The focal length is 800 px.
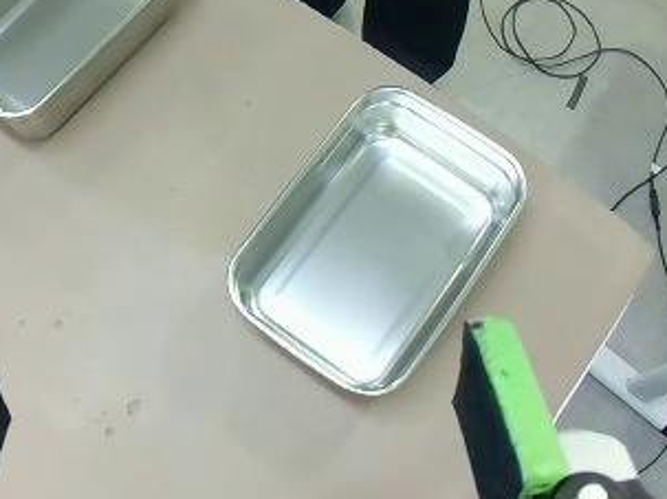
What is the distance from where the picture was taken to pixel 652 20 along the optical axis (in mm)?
1698

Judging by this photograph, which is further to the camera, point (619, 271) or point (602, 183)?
point (602, 183)

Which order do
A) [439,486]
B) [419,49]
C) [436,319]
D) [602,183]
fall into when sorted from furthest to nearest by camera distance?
[602,183]
[419,49]
[436,319]
[439,486]

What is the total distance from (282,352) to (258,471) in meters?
0.079

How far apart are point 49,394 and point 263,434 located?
0.143 m

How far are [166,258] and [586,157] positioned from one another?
1241mm

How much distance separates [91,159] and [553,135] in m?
1.228

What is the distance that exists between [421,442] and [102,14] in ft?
1.309

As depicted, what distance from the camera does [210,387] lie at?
505mm

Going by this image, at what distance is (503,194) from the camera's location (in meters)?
0.528

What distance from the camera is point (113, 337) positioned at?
51.1 centimetres

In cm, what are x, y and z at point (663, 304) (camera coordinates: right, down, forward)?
(65.5, 11.6, 148.6)

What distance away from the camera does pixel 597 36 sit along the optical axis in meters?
1.677

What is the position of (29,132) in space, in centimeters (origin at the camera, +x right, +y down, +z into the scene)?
(-21.5, -8.2, 53.2)

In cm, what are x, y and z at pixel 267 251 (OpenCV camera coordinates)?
(-4.3, 0.2, 52.2)

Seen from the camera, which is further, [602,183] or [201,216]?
[602,183]

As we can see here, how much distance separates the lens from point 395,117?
1.757 ft

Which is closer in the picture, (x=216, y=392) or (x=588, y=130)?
(x=216, y=392)

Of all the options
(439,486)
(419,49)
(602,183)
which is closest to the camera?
(439,486)

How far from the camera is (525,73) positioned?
1633 millimetres

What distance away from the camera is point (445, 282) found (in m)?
0.535

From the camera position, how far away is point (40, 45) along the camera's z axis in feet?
1.898

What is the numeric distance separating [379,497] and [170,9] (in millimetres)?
386
